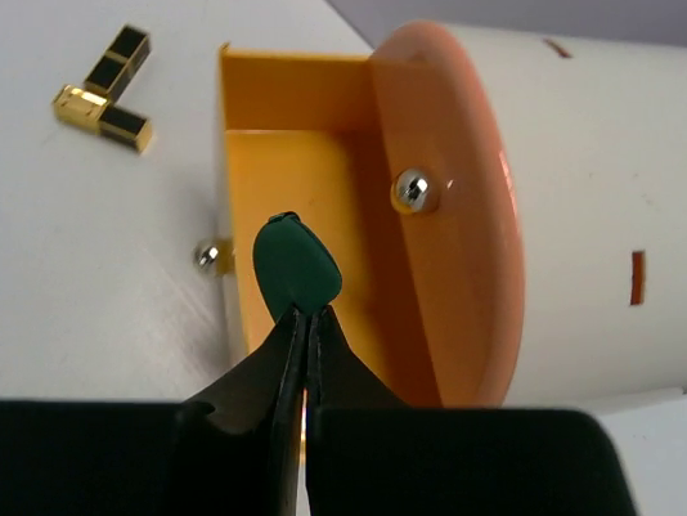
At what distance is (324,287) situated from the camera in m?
0.142

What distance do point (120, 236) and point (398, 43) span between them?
26.5 cm

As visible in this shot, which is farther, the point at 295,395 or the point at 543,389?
the point at 543,389

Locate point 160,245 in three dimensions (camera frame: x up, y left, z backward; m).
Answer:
(0.010, 0.148, -0.403)

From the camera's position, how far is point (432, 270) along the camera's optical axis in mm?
234

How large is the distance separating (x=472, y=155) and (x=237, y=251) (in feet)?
0.410

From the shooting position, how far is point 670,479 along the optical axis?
17.53 inches

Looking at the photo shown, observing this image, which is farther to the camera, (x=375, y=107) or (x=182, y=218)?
(x=182, y=218)

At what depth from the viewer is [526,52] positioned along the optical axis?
22.7 cm

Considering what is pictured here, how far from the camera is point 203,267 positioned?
0.265 meters

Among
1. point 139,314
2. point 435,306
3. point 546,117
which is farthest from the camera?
point 139,314

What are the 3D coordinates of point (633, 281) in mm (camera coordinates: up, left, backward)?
(-9, -117, -204)

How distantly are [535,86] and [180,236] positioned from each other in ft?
0.973

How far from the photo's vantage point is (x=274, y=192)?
0.334m

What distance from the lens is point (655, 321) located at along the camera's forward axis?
0.214 m

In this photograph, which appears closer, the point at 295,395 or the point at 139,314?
the point at 295,395

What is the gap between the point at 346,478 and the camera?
0.031 metres

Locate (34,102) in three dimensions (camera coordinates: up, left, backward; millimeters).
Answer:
(132, 262, -417)

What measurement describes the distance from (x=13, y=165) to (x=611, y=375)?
43.8 centimetres

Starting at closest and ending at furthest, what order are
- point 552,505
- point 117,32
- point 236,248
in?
point 552,505 → point 236,248 → point 117,32

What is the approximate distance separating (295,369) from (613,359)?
6.83 inches

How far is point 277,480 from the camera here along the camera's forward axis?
62mm

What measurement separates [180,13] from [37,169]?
0.208 meters
